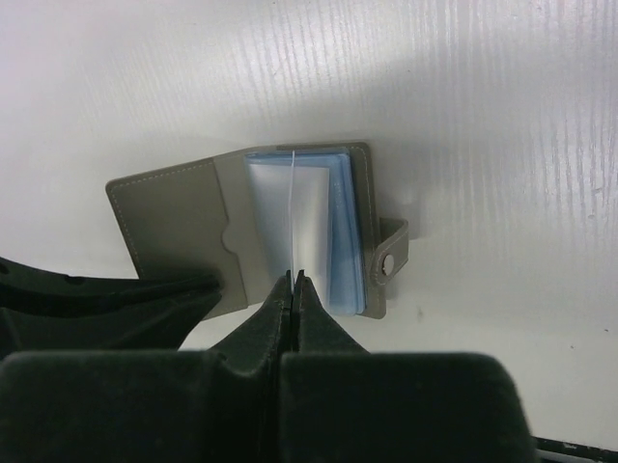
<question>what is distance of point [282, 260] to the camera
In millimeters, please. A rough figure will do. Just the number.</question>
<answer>234</answer>
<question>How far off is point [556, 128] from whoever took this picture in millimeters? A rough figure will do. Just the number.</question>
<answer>163</answer>
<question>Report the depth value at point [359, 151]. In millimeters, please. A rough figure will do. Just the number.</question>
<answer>193</answer>
